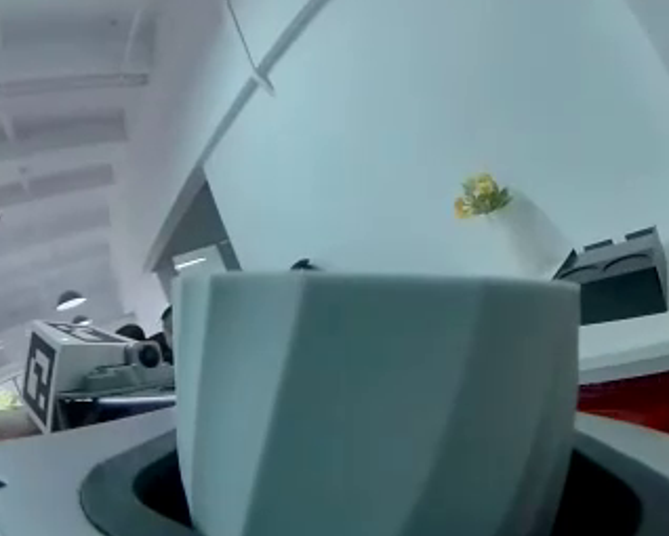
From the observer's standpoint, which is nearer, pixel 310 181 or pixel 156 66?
pixel 310 181

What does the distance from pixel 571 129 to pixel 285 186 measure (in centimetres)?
133.4

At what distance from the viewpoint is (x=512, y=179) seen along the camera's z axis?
87.1 centimetres

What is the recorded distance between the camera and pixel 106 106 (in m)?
2.898

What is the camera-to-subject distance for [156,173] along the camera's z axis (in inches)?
112.25

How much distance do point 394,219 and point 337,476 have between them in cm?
122.9

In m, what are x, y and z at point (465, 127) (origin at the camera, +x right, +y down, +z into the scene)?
(0.422, -0.459, 0.913)

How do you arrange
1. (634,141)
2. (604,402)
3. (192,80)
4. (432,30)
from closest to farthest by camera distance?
1. (604,402)
2. (634,141)
3. (432,30)
4. (192,80)

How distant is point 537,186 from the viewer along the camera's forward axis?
82.3cm

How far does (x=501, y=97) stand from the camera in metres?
0.801

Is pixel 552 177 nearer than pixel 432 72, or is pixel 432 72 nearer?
pixel 552 177

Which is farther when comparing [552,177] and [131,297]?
[131,297]

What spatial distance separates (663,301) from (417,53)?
1.029 metres

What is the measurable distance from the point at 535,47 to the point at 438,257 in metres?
0.790

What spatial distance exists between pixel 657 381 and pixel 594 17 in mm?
939

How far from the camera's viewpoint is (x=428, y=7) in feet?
2.750

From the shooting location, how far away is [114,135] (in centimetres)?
324.0

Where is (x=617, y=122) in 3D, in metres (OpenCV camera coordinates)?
(0.757, -0.385, 0.602)

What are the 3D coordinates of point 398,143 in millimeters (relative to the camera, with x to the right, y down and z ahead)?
(233, -463, 1108)

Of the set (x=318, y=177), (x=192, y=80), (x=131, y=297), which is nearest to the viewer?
(x=318, y=177)

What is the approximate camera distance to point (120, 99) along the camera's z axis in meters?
2.896

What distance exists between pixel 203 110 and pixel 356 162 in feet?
4.305

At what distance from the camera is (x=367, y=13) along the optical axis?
0.996 meters
